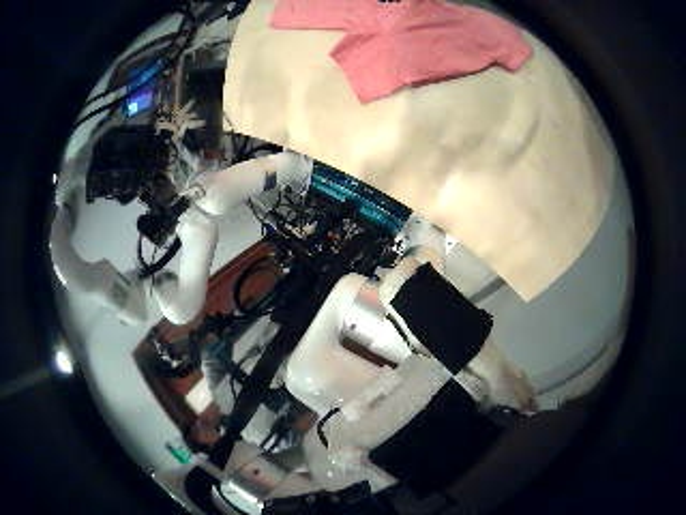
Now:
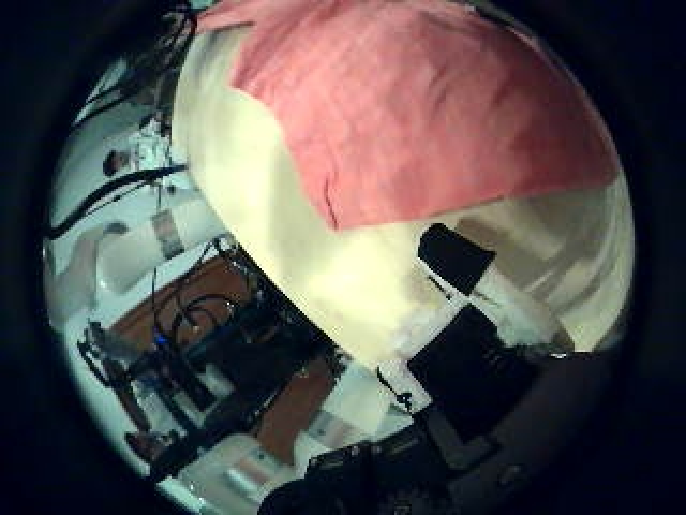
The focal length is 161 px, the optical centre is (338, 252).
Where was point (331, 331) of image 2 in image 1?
[399, 194]
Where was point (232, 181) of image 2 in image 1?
[329, 125]
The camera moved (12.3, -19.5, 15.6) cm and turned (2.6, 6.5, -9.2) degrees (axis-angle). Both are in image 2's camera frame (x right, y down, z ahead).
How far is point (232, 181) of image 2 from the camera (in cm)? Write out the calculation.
In image 1: (329, 125)
Lens distortion: too large to triangulate
Depth: about 17.0 cm
